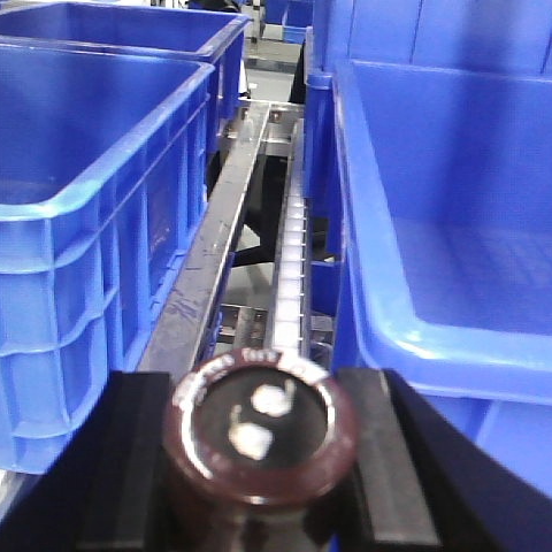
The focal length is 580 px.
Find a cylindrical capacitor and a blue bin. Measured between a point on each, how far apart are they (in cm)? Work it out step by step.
Cylindrical capacitor: pixel (262, 428), depth ≈ 8.4 cm
Blue bin: pixel (45, 189), depth ≈ 67.1 cm
Offset across the image ≈ 26.2 cm
Depth offset = 67.1 − 8.4 = 58.7 cm
Total distance = √(offset across the image² + depth offset²) = √(26.2² + 58.7²) = 64.3 cm
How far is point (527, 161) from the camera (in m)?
0.59
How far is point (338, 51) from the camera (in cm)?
59.4
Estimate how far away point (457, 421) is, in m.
0.19
